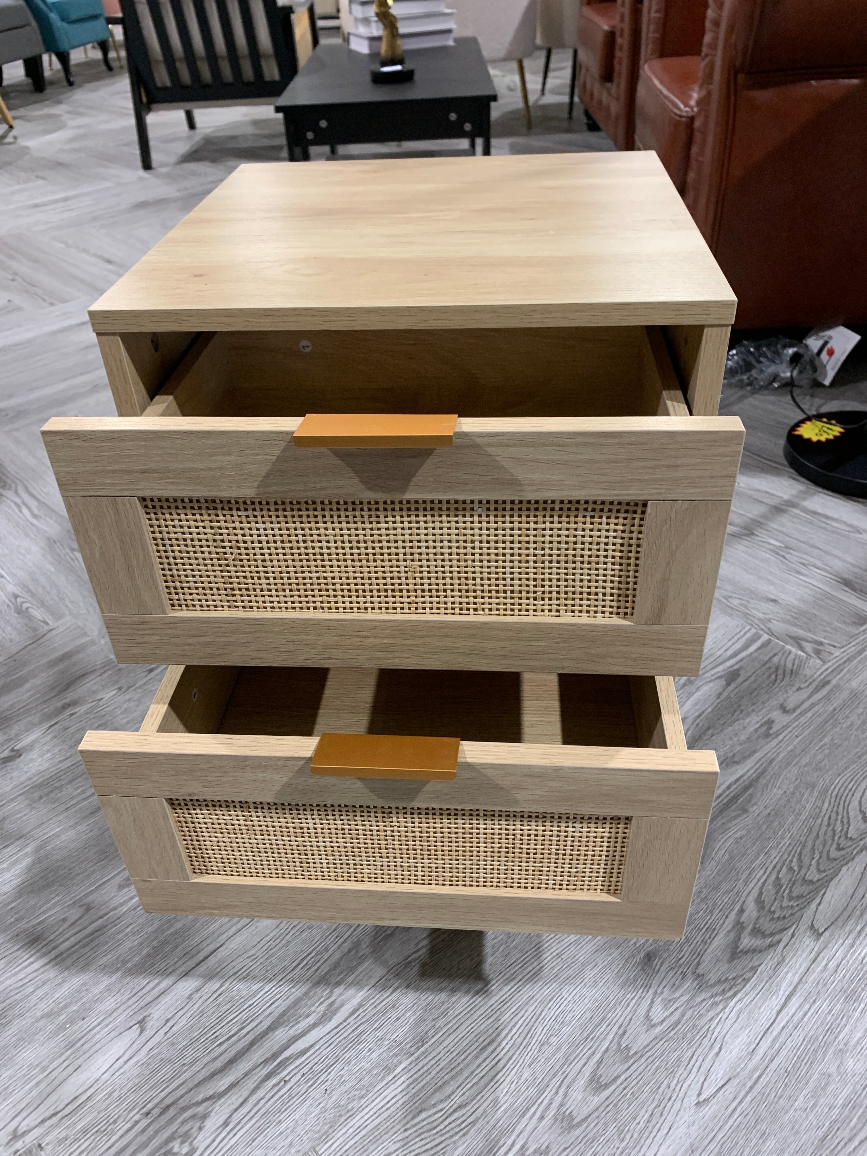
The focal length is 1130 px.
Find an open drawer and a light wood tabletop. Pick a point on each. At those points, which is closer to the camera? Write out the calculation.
Open drawer: pixel (407, 523), depth ≈ 65.5 cm
Light wood tabletop: pixel (428, 250), depth ≈ 72.5 cm
Compare the depths: 65.5 < 72.5
Closer to the camera: open drawer
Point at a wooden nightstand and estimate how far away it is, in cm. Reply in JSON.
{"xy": [414, 540], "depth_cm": 66.1}
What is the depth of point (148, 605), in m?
0.69
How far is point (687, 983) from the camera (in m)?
0.79
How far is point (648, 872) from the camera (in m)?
0.68
